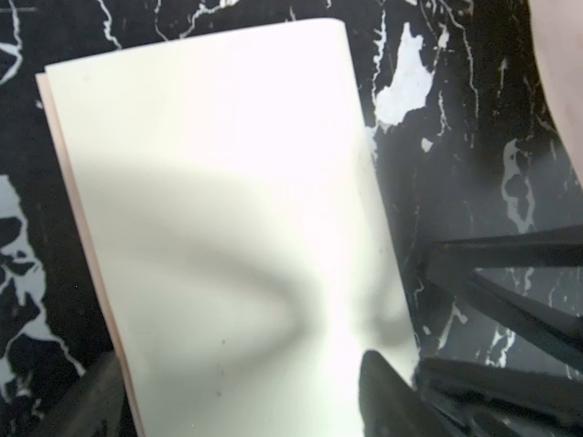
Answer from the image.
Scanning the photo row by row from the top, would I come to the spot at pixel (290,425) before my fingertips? no
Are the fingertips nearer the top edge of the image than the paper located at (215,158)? no
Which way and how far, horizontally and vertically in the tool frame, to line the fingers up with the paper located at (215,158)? left by 0.8 centimeters; up by 4.2 centimeters
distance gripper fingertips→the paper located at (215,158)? 5.7 centimeters
